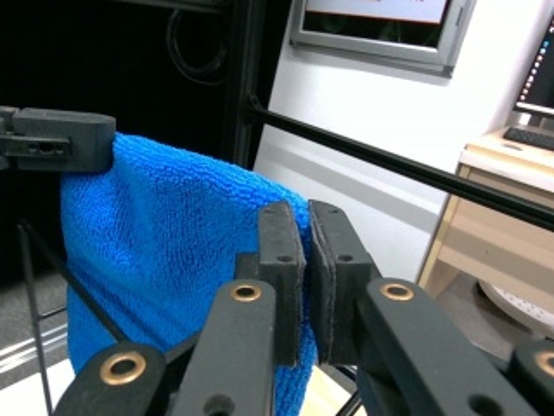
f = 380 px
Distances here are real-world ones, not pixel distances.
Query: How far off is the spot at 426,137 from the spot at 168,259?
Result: approx. 120.0 cm
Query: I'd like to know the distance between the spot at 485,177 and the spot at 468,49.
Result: approx. 37.3 cm
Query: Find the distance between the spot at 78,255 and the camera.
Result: approx. 19.1 cm
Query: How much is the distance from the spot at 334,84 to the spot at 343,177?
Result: approx. 35.0 cm
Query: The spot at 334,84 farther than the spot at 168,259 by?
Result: approx. 121.3 cm
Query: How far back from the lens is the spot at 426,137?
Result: approx. 121.5 cm
